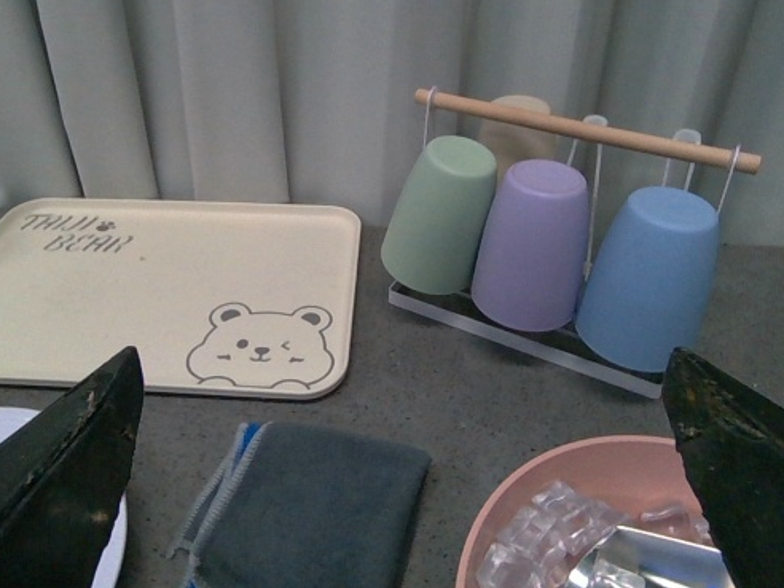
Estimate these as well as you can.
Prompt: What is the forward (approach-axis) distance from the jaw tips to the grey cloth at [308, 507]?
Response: 0.162 m

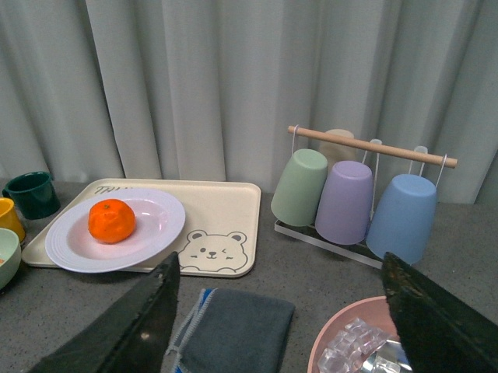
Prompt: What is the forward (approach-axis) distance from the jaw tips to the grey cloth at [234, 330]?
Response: 0.162 m

